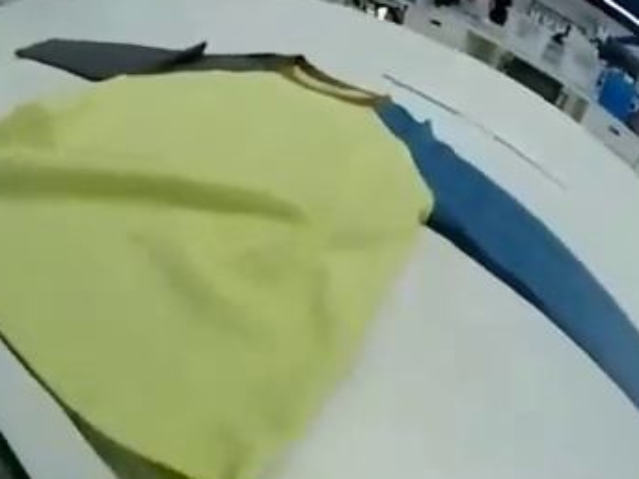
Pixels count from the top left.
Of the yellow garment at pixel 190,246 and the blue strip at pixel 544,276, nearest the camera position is the yellow garment.
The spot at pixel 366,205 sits two hundred sixty-seven millimetres from the camera.
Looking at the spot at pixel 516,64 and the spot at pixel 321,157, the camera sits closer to the spot at pixel 321,157.
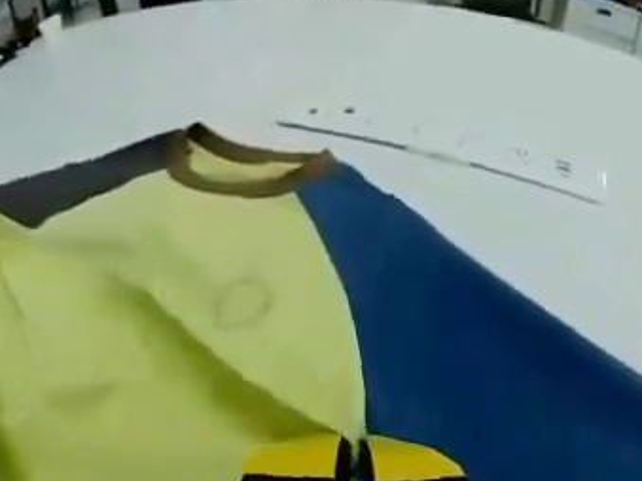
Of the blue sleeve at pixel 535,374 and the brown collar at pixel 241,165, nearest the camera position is the blue sleeve.
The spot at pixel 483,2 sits two thousand three hundred forty millimetres from the camera.
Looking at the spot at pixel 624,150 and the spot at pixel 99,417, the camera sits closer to the spot at pixel 99,417.
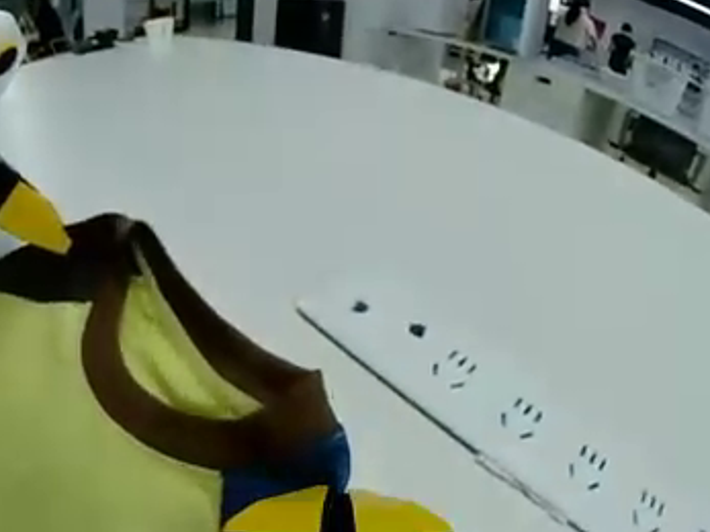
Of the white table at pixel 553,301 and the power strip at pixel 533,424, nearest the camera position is the power strip.
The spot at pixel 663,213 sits four hundred forty-six millimetres from the camera.
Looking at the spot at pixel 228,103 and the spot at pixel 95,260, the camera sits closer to the spot at pixel 95,260.
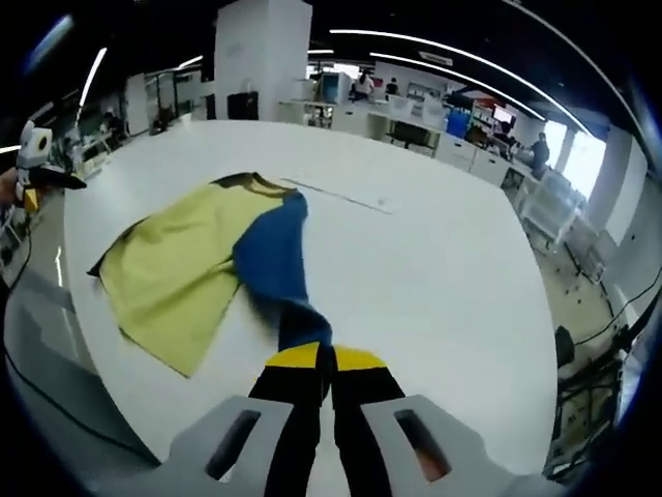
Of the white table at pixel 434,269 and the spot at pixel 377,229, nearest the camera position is the white table at pixel 434,269.
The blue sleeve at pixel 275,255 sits three hundred twelve millimetres from the camera.
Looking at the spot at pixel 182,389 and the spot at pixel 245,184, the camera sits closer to the spot at pixel 182,389.
